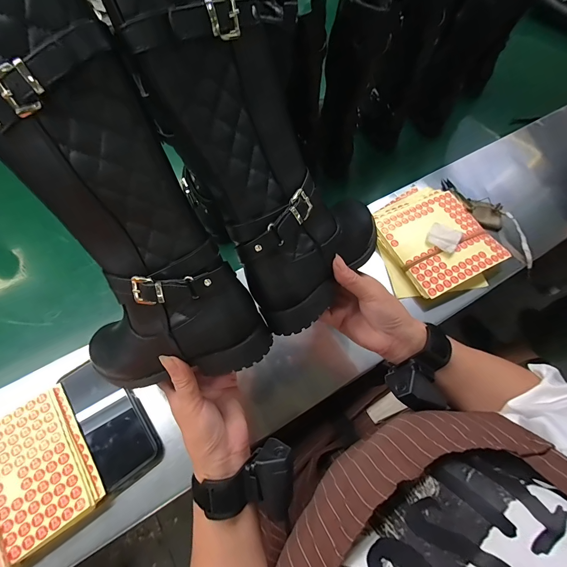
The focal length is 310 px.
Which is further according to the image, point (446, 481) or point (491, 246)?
point (491, 246)

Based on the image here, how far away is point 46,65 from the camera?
17.2 cm

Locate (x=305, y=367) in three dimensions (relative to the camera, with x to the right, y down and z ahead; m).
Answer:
(0.039, 0.150, 0.545)

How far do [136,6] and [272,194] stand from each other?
14.3 centimetres

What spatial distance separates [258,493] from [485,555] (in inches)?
7.43

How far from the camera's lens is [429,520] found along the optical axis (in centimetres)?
20.9

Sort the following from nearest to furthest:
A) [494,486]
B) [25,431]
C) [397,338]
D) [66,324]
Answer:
[494,486]
[397,338]
[25,431]
[66,324]

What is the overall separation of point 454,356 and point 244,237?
0.858 ft

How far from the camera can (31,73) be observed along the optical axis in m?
0.173

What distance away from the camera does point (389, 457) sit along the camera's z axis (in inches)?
9.87

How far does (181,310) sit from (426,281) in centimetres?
38.2

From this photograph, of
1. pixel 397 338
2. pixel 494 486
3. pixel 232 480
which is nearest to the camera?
pixel 494 486

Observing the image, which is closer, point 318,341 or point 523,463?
point 523,463

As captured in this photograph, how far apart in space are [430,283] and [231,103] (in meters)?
0.392

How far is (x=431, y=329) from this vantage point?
1.099 feet

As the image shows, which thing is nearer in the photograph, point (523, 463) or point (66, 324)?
point (523, 463)

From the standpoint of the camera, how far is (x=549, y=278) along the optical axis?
4.456ft

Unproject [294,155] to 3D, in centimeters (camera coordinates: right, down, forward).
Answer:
(1.0, -11.8, 28.1)

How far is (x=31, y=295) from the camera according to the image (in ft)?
1.702

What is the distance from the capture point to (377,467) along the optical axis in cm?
24.7

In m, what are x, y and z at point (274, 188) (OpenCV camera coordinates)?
(-0.008, -0.083, 0.267)

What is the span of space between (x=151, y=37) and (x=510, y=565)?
367 mm

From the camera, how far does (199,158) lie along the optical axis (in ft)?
0.736
